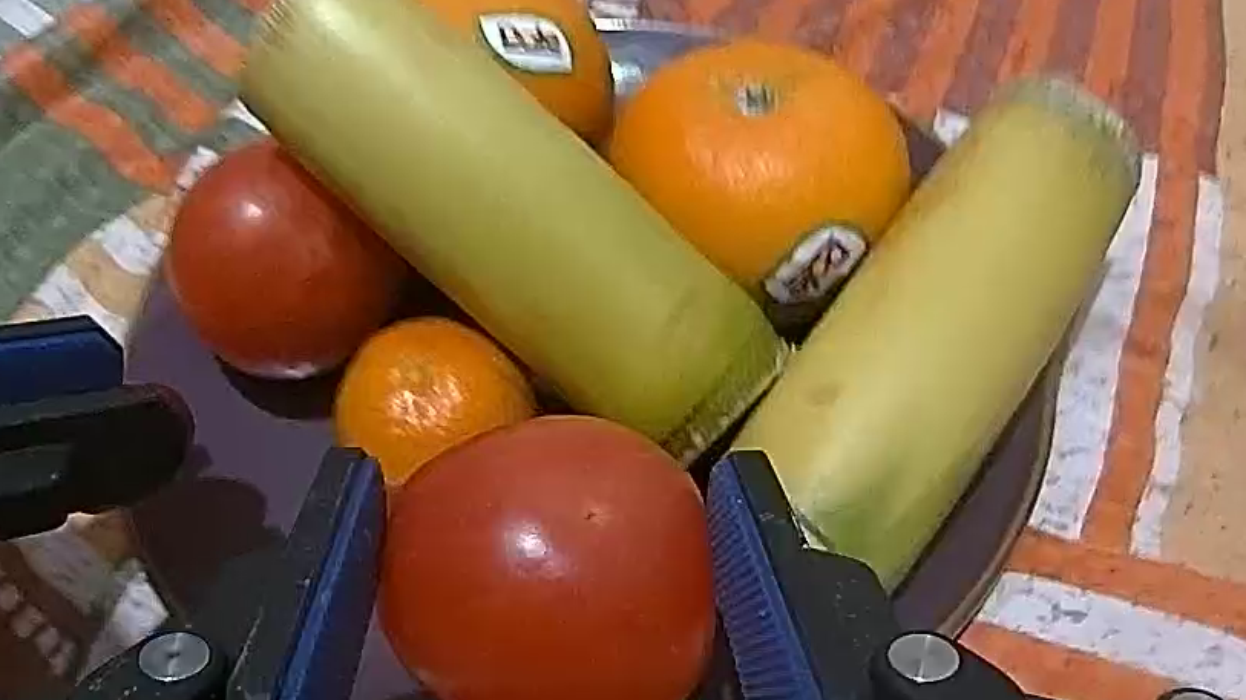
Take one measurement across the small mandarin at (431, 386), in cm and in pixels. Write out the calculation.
True span ≈ 3.4 cm
Endpoints: (335, 436), (500, 351)
Apparent span = √((500 - 335)² + (436 - 351)²) = 186 px
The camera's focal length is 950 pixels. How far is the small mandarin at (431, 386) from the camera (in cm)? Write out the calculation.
Depth = focal length · true span / apparent span = 950 · 3.4 / 186 = 17.4 cm
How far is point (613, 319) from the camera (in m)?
0.152
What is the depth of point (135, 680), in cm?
7.2
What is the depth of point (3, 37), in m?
0.322
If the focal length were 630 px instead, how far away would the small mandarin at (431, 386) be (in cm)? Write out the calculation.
Depth = focal length · true span / apparent span = 630 · 3.4 / 186 = 11.5 cm
